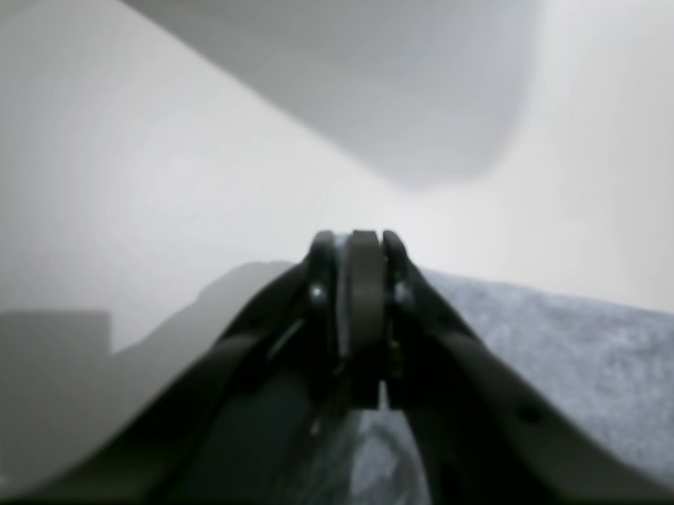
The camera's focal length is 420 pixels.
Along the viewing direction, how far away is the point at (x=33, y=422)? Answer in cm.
15.0

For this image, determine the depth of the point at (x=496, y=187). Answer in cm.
18.1

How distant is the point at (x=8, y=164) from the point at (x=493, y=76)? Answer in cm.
20.1

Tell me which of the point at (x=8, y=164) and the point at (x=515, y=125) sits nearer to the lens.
point at (x=8, y=164)

